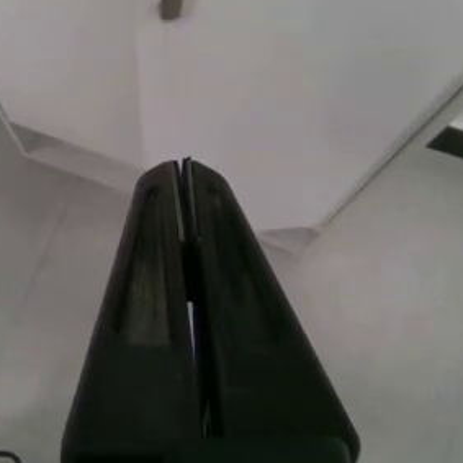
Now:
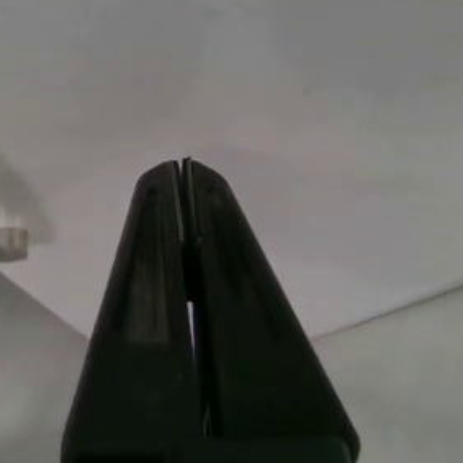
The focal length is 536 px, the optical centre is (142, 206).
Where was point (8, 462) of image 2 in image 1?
[61, 341]
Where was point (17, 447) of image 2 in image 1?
[68, 330]
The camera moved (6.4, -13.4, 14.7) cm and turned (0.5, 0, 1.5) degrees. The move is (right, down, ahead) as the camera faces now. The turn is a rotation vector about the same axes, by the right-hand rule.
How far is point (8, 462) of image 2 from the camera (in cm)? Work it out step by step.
Match in image 1: (61, 341)
Lens distortion: small
Without the rotation = (61, 341) rotated by (-0.5, 0, -1.5) degrees = (64, 348)
Shift in y = 348 − 462 = -114 px
Pixels from centre = 348 − 206 = 142 px
Depth = (focal length × move down − pixels from centre × move ahead) ÷ shift = (536 × (-13.4) − 142 × 14.7) ÷ (-114) = (-7182.4 − 2087.4) ÷ (-114) = -9269.8 ÷ (-114) = 81.3 cm
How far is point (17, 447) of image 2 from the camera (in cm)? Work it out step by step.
Match in image 1: (68, 330)
Lens distortion: small
Without the rotation = (68, 330) rotated by (-0.5, 0, -1.5) degrees = (71, 337)
Shift in y = 337 − 447 = -110 px
Pixels from centre = 337 − 206 = 131 px
Depth = (focal length × move down − pixels from centre × move ahead) ÷ shift = (536 × (-13.4) − 131 × 14.7) ÷ (-110) = (-7182.4 − 1925.7) ÷ (-110) = -9108.1 ÷ (-110) = 82.8 cm
